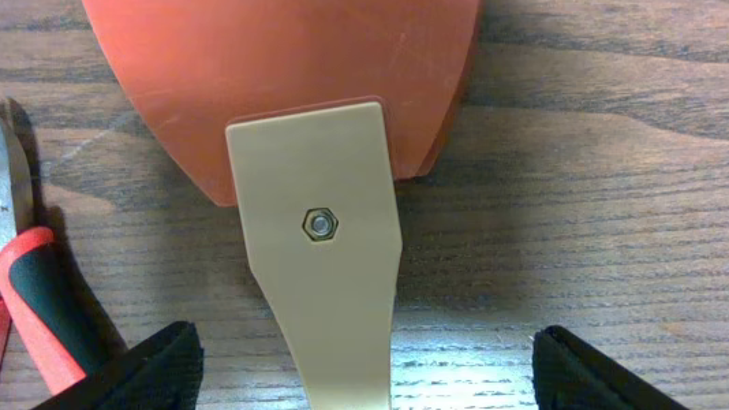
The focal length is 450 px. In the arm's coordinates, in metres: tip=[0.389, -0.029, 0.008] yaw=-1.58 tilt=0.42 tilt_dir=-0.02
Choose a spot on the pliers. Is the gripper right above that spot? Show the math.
Pliers: pixel (8, 286)
Going straight down, the gripper lands at: (365, 348)
Gap right in the image ~ -0.082 m
Gap up in the image ~ 0.011 m
Image right, in the arm's axes = (cos(yaw), sin(yaw)) = (cos(-1.58), sin(-1.58)) = (-0.009, -1.000)
Image up, in the arm's axes = (-sin(yaw), cos(yaw)) = (1.000, -0.009)
Move = gap right * image right + gap up * image up = -0.082 * (-0.009, -1.000) + 0.011 * (1.000, -0.009) = (0.012, 0.082) m
New position = tip + move = (0.389, -0.029) + (0.012, 0.082) = (0.401, 0.053) m
Distance to move = sqrt(0.012**2 + 0.082**2) = 0.083 m
Lined up (within 0.02 m)? 0.083 >= 0.02, so no
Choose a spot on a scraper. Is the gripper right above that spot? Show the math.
Scraper: pixel (288, 48)
Going straight down, the gripper lands at: (365, 348)
Gap right in the image ~ -0.018 m
Gap up in the image ~ 0.065 m
Image right, in the arm's axes = (cos(yaw), sin(yaw)) = (cos(-1.58), sin(-1.58)) = (-0.009, -1.000)
Image up, in the arm's axes = (-sin(yaw), cos(yaw)) = (1.000, -0.009)
Move = gap right * image right + gap up * image up = -0.018 * (-0.009, -1.000) + 0.065 * (1.000, -0.009) = (0.065, 0.017) m
New position = tip + move = (0.389, -0.029) + (0.065, 0.017) = (0.454, -0.012) m
Distance to move = sqrt(0.065**2 + 0.017**2) = 0.067 m
Lined up (within 0.02 m)? 0.067 >= 0.02, so no
